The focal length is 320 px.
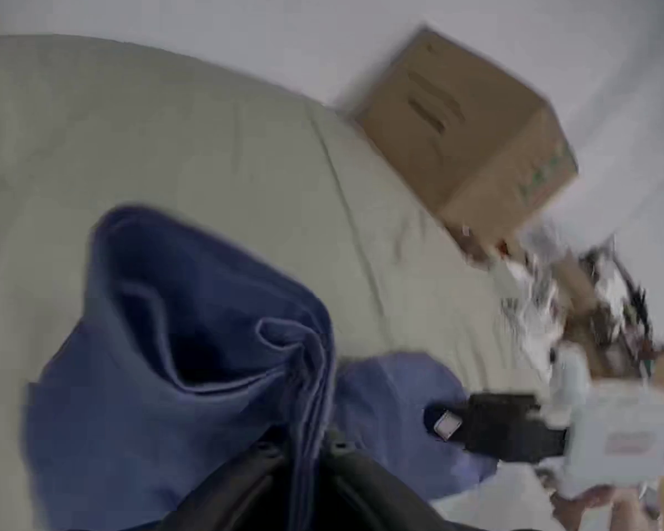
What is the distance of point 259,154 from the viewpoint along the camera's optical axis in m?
0.55

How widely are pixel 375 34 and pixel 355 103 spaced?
30.0cm

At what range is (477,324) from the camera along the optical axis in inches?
23.88

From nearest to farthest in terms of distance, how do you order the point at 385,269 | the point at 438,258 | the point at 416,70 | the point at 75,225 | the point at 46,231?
the point at 46,231 → the point at 75,225 → the point at 385,269 → the point at 438,258 → the point at 416,70

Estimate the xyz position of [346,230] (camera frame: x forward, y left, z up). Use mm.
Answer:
(531, -25, 59)

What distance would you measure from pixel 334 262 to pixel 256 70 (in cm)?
83.4

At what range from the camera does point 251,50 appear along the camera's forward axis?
0.85 m

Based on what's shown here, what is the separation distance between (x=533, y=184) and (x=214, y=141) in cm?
98.6

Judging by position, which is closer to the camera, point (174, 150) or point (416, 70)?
point (174, 150)

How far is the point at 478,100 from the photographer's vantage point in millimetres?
803

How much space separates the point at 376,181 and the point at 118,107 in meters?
0.61

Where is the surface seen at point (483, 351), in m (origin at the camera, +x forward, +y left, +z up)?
(0.548, -0.292, -0.157)

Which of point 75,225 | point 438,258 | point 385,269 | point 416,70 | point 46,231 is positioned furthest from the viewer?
point 416,70

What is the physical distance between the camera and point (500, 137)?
2.469 ft

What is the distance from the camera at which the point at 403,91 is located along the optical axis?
102.6 cm

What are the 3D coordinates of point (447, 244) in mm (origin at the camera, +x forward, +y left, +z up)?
(808, -305, 60)

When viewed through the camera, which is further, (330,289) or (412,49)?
(412,49)

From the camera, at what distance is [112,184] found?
311 millimetres

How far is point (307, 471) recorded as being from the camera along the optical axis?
7.9 cm

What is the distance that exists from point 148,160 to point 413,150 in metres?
0.83

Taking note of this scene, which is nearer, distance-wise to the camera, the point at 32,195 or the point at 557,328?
the point at 32,195

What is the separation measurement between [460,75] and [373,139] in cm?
39.4

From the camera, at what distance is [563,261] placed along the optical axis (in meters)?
1.36
